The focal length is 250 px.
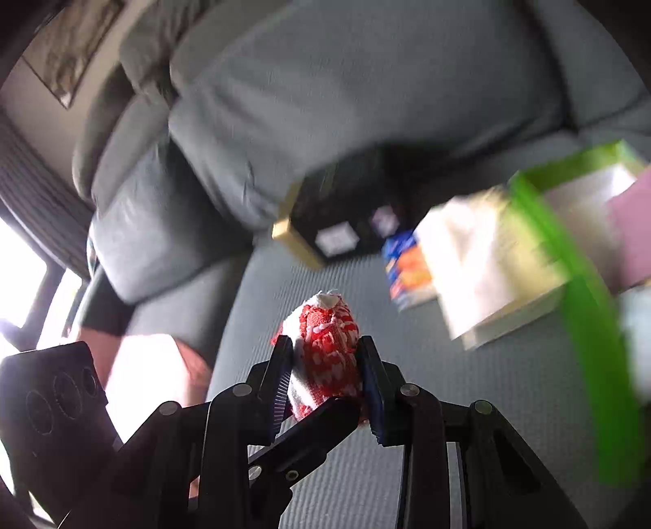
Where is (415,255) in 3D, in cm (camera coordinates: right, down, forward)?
(9.4, -2.3, 24.4)

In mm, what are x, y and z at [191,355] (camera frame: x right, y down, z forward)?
(-242, 142, 404)

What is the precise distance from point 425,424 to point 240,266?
1.719 feet

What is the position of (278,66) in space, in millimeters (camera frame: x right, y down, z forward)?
(-67, -313, 269)

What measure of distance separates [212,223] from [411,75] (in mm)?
464

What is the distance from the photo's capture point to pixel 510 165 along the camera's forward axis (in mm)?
260

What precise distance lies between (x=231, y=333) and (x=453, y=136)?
0.461 m

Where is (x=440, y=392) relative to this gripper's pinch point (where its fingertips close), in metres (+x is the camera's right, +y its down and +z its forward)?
(0.099, 0.061, 0.053)

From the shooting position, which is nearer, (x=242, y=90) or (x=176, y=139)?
(x=242, y=90)

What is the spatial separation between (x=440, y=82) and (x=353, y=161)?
0.173m

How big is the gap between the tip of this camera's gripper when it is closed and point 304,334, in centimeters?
3.0

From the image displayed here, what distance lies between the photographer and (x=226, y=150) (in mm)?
380

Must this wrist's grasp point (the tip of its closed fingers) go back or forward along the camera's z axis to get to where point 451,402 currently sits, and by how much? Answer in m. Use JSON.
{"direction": "forward", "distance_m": 0.042}

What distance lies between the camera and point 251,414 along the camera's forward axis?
63mm

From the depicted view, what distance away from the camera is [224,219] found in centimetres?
50.5

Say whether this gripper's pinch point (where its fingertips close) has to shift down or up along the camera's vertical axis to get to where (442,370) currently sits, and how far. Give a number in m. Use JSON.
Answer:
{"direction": "down", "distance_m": 0.044}

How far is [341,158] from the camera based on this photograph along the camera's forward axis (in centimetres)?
32.9

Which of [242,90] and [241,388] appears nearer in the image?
[241,388]

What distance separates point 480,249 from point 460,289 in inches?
1.49

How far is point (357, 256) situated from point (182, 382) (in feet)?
1.220

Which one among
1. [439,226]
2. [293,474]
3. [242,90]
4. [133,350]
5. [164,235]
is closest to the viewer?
[293,474]

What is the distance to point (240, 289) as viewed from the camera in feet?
1.536

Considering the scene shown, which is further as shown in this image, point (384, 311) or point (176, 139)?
point (176, 139)

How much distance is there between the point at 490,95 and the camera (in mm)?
219

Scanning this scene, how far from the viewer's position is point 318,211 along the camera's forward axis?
0.281 meters

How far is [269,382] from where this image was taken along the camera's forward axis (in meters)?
0.075

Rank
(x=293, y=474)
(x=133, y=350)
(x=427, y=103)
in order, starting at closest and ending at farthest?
(x=293, y=474)
(x=427, y=103)
(x=133, y=350)
